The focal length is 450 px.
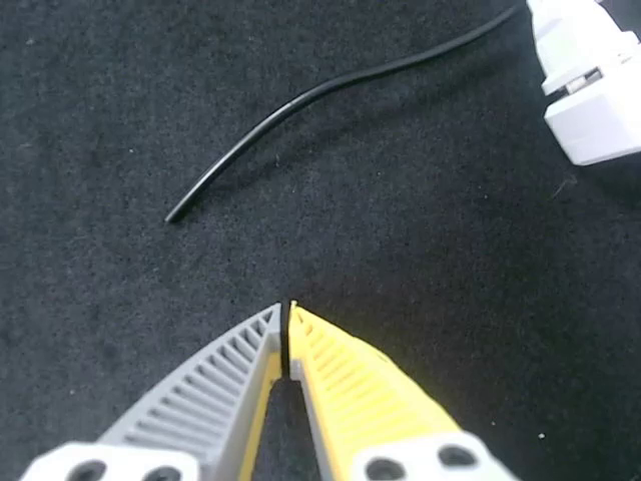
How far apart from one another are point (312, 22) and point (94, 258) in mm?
99

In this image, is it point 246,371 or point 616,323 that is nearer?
point 246,371

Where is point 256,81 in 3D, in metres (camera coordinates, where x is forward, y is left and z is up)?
(0.142, 0.016, 0.048)

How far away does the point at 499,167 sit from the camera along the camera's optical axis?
14.0cm

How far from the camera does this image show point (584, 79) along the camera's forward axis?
0.423 ft

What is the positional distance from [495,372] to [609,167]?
7.2 centimetres

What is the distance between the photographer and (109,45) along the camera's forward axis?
0.143 meters

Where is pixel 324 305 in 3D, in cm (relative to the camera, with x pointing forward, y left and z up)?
(13.6, -0.4, -2.1)

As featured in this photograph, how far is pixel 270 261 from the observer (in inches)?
5.40

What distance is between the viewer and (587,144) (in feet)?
0.435

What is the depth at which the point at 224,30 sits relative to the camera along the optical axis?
0.471ft

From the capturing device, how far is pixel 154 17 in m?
0.144

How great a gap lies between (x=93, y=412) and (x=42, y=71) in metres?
0.104

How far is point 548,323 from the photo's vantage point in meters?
0.136

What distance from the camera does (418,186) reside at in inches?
5.50

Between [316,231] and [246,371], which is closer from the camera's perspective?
[246,371]

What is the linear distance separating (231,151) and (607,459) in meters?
0.143

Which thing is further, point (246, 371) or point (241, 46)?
point (241, 46)

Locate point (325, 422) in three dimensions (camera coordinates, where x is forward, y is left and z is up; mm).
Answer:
(87, -3, -35)

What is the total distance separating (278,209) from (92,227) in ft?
0.184

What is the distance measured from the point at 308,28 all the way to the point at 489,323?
106 millimetres
